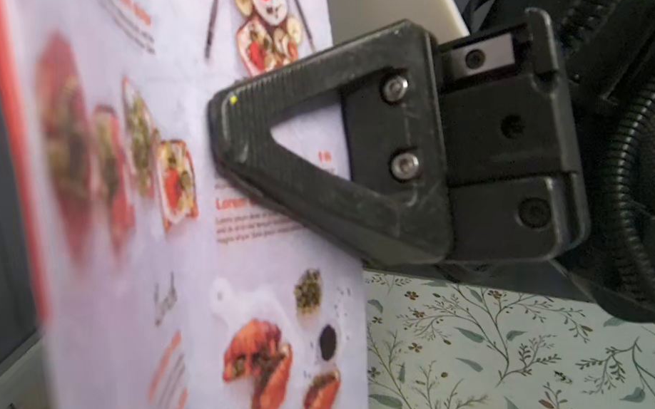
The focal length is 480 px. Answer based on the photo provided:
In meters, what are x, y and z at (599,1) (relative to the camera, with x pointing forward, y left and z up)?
(0.160, -0.074, 0.055)

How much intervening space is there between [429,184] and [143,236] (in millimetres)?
90

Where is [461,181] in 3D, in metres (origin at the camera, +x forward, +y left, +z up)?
(0.157, -0.037, 0.007)

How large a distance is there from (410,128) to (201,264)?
0.076 metres

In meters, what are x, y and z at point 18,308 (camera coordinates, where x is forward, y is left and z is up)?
(0.553, 0.397, -0.131)

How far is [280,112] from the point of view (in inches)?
4.50

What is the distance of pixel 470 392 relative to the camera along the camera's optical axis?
1.746 feet

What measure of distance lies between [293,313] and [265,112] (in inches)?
1.89

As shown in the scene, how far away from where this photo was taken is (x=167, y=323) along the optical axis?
0.273 feet

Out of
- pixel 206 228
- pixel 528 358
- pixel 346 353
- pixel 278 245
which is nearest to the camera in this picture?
pixel 206 228

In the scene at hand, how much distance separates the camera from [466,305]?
65.4 cm

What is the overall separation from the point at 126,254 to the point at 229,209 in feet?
0.113

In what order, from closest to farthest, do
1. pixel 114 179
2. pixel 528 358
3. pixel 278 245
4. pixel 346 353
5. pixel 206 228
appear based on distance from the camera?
pixel 114 179 < pixel 206 228 < pixel 278 245 < pixel 346 353 < pixel 528 358

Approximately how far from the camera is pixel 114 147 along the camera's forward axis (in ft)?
0.234

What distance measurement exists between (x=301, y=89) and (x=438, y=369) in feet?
1.590

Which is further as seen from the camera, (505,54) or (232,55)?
(505,54)

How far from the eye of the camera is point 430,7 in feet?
0.571

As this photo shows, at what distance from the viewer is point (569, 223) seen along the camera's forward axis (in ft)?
0.496

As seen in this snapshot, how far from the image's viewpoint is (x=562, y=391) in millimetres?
541

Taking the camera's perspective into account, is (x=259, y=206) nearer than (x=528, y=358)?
Yes

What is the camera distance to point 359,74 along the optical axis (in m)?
0.135

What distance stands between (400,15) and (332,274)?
92mm
